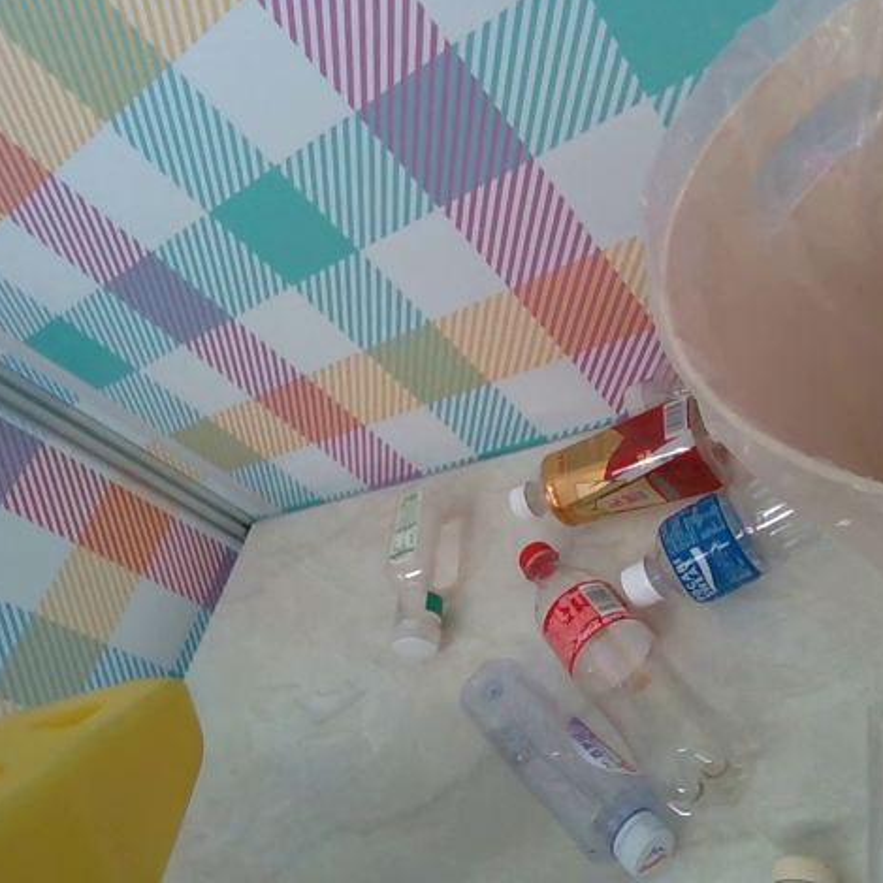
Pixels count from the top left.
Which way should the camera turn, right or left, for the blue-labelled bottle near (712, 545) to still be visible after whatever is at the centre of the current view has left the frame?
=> Right.
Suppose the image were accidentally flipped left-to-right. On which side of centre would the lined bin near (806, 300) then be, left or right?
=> Left.
